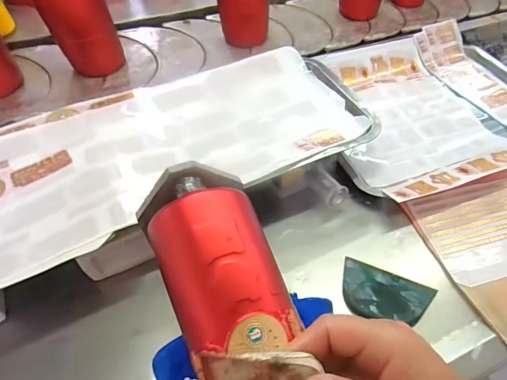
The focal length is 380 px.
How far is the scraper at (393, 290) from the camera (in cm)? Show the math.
Opposite edges: (343, 268), (433, 301)
Actual size ~ 9.8 cm
Size in the image = sqrt((433 - 343)**2 + (301 - 268)**2) = 96 px
Depth = focal length * actual size / size in the image = 380 * 9.8 / 96 = 38.8 cm
